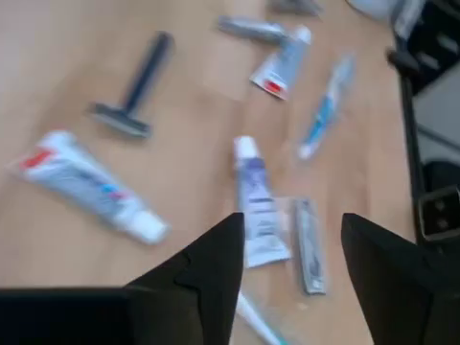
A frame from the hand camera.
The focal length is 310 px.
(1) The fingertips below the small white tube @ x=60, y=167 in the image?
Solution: Yes.
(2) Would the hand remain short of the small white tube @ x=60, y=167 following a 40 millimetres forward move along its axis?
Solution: Yes.
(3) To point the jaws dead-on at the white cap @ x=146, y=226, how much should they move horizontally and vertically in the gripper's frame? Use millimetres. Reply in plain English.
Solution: Shift 86 millimetres left and 41 millimetres down.
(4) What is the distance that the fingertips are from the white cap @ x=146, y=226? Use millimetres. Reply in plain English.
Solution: 122 millimetres away.
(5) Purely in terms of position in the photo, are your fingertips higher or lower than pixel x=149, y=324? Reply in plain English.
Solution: The fingertips are higher in the photo.
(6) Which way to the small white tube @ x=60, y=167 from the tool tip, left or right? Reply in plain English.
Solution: The answer is left.
